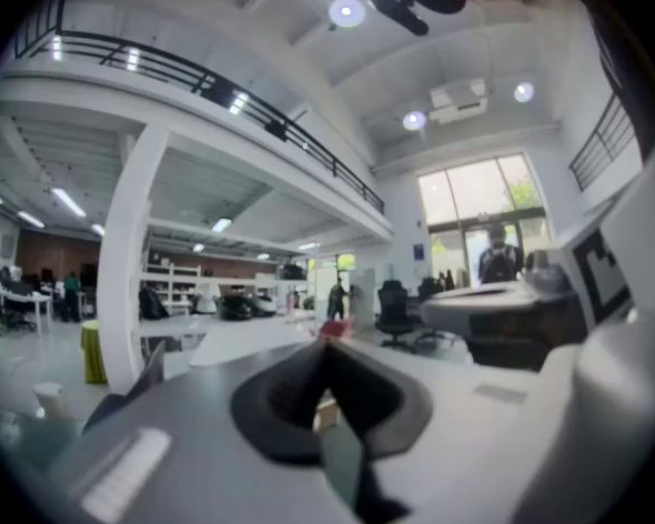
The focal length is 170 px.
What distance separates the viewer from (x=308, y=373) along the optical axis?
0.295 ft

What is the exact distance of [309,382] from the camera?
8.9 cm

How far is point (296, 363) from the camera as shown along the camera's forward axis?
3.33 inches

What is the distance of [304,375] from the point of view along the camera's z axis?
0.286 feet

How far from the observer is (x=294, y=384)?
79mm

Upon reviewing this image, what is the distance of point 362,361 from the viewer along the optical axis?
0.081m
